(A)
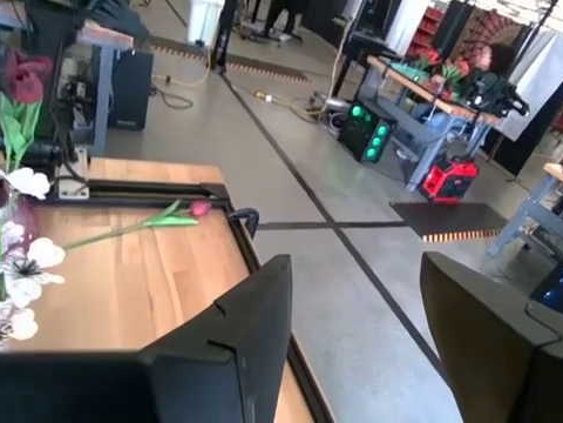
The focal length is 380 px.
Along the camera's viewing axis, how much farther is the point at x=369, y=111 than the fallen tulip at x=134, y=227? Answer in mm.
2780mm
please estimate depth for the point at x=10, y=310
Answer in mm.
204mm
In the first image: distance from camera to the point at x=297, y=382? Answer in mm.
600mm
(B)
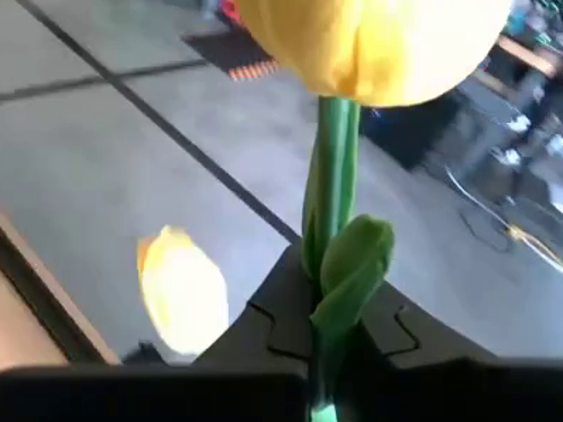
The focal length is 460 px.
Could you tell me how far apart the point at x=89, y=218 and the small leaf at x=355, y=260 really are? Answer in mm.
1681mm
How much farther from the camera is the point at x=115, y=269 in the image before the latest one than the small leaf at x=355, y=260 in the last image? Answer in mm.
613mm
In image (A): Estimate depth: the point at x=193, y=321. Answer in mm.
68mm
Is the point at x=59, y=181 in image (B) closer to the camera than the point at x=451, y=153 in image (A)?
yes
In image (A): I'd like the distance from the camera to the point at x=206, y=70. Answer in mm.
4481mm
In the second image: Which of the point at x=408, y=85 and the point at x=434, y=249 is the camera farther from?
the point at x=434, y=249
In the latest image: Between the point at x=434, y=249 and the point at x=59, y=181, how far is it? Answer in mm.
1702mm
